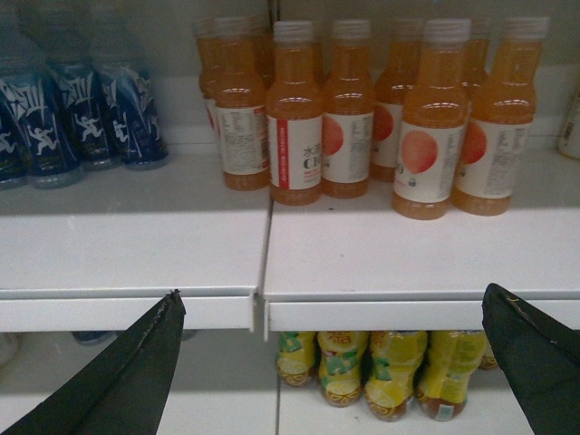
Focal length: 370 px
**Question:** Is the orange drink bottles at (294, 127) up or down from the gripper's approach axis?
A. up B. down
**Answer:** B. down

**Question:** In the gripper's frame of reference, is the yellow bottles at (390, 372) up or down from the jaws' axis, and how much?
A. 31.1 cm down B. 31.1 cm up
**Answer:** A. 31.1 cm down

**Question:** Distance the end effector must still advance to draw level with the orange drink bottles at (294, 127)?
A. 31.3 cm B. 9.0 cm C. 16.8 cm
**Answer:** A. 31.3 cm

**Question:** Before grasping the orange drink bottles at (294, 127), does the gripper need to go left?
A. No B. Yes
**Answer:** B. Yes

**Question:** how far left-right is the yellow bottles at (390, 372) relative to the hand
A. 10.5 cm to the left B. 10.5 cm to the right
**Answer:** B. 10.5 cm to the right

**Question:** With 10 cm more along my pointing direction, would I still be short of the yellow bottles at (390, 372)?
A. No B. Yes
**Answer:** B. Yes

